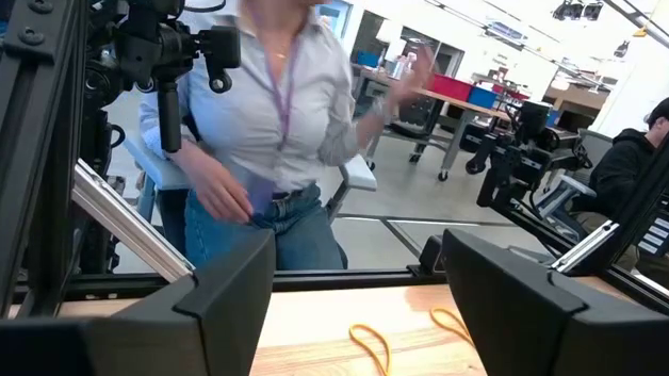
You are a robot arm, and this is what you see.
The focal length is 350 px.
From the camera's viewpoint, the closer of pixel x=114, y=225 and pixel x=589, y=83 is pixel x=114, y=225.
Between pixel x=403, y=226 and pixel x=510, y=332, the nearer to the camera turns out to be pixel x=510, y=332.
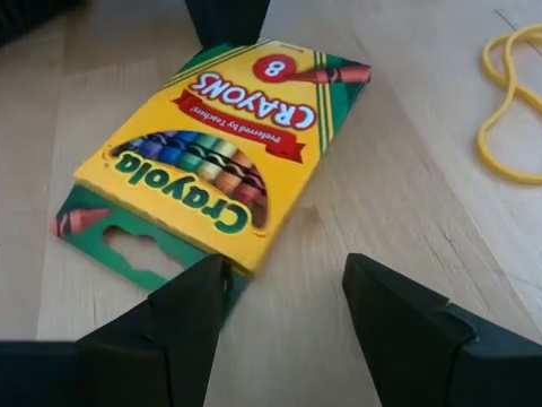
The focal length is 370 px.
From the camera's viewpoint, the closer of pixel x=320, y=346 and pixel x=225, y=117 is pixel x=320, y=346.
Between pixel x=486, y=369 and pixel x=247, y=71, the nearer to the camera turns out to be pixel x=486, y=369.
